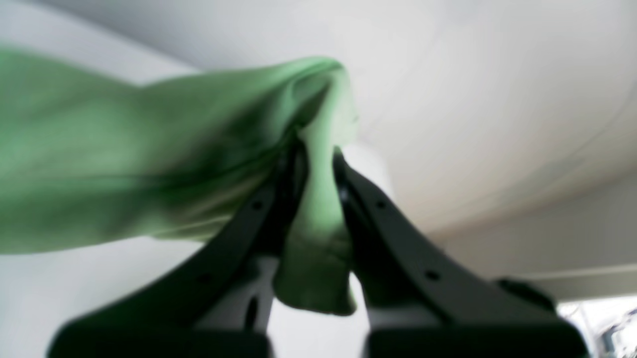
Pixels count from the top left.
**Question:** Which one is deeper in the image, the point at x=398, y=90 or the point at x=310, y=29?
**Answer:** point at x=398, y=90

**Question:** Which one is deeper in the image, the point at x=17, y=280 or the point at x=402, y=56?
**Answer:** point at x=402, y=56

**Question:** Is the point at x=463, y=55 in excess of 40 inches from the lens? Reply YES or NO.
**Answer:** NO

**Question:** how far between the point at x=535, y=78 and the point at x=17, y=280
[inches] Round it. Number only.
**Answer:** 34

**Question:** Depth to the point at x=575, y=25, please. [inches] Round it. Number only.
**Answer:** 18

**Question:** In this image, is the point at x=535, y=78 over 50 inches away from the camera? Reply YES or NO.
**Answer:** NO

